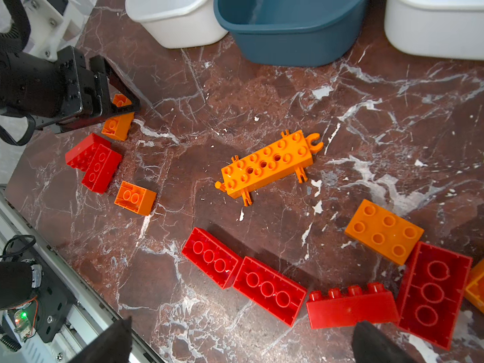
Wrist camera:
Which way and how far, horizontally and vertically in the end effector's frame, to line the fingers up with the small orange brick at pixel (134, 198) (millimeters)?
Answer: Left: 135mm, down: 45mm.
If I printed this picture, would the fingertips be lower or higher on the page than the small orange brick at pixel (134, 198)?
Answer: Lower.
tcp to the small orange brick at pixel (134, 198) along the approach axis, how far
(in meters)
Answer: 0.212m.
